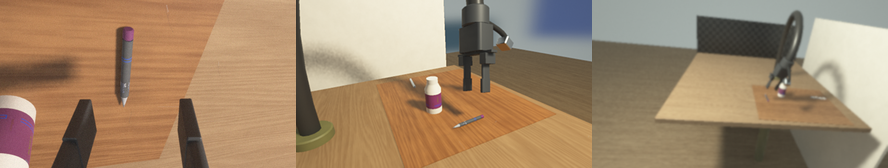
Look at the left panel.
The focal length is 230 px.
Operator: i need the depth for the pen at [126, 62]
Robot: around 7.8 inches
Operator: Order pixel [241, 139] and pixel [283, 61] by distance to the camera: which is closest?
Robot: pixel [283, 61]
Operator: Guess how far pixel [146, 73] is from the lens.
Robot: around 8.8 inches
